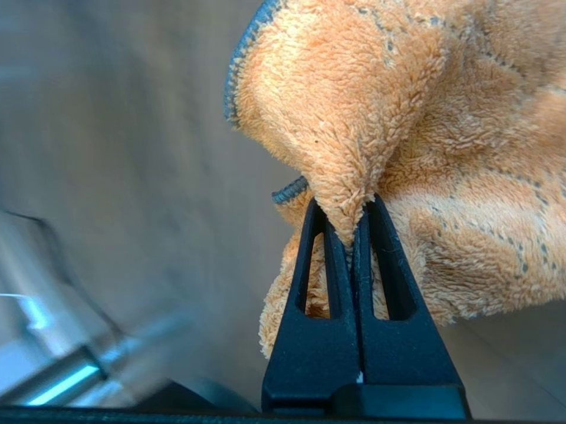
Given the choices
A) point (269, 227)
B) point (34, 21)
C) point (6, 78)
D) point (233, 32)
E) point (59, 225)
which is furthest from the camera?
point (59, 225)

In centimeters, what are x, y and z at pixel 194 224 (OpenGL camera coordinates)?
(-9.6, -1.4, -42.6)

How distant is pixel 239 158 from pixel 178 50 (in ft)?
0.331

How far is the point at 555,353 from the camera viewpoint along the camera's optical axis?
0.613ft

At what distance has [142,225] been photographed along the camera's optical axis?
20.61 inches

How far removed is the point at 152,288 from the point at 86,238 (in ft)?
0.736

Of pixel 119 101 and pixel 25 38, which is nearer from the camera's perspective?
pixel 119 101

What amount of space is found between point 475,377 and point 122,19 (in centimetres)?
40.7

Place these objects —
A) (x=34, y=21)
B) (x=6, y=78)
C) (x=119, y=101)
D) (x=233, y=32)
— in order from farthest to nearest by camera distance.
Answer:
(x=6, y=78)
(x=34, y=21)
(x=119, y=101)
(x=233, y=32)

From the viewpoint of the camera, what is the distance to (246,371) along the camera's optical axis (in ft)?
1.640

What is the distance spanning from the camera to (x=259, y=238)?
1.159ft

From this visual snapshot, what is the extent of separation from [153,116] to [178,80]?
0.069 m

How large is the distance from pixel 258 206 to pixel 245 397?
1.078ft

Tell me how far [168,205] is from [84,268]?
0.531m

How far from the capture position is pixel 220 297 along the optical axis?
466mm

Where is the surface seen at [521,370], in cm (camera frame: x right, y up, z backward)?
(13.6, -9.0, -20.5)

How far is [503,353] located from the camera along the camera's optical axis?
21.0 cm

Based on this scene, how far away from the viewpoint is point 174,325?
613mm

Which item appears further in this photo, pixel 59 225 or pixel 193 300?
pixel 59 225

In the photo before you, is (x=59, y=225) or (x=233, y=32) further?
(x=59, y=225)

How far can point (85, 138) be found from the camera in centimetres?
53.6

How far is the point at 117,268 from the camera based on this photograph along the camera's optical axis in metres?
0.684

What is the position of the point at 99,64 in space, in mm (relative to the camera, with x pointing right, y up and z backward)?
(-195, 158, -421)
